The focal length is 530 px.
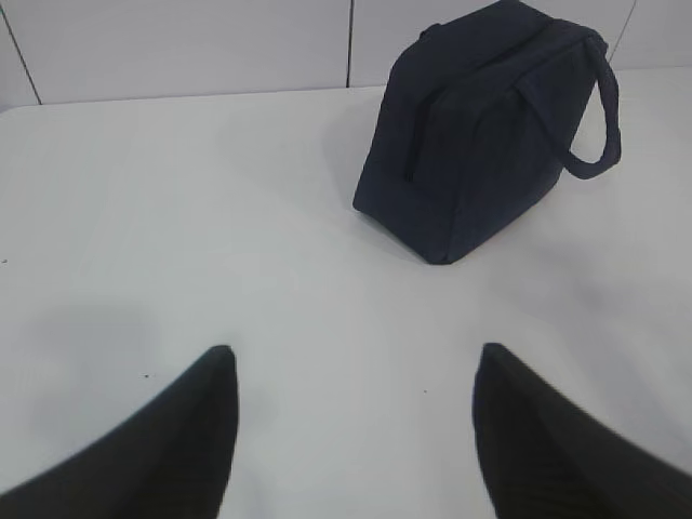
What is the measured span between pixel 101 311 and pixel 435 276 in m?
0.277

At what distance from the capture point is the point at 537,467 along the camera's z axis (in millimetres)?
85

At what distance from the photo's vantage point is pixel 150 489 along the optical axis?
7.4 cm

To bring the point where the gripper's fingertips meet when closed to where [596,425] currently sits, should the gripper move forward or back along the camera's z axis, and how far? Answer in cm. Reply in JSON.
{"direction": "back", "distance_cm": 3.5}

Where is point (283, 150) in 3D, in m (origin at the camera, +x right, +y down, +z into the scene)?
(-0.068, -0.099, 0.579)

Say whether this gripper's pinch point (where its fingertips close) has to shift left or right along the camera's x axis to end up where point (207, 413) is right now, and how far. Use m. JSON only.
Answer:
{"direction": "left", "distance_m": 0.028}

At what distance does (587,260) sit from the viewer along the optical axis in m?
0.510

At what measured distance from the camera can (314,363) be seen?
402mm

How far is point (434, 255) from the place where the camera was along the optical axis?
477 mm

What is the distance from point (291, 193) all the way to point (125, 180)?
0.525 ft

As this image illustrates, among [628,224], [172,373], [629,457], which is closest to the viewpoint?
[629,457]

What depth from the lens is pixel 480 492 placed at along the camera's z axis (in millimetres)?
349

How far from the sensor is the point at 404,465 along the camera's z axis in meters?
0.356

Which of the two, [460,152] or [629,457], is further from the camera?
[460,152]

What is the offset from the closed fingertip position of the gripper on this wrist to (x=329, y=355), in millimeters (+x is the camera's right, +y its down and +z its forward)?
(-15, 55, 288)

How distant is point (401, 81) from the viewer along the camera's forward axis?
41.4 centimetres

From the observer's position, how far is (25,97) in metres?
0.587

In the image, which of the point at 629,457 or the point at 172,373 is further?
the point at 172,373

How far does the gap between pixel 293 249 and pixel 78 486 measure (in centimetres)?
41.3

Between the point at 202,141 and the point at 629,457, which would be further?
the point at 202,141

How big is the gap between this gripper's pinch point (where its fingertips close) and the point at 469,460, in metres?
0.281

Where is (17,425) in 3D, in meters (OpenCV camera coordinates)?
(-0.214, 0.120, 0.350)

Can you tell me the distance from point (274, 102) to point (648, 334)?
1.514 feet

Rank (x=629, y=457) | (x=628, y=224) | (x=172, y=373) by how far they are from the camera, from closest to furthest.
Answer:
(x=629, y=457) → (x=172, y=373) → (x=628, y=224)

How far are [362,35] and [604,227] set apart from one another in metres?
0.350

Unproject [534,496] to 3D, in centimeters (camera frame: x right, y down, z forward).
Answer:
(3.1, 4.1, 8.7)

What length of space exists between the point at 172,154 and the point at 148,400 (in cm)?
27.6
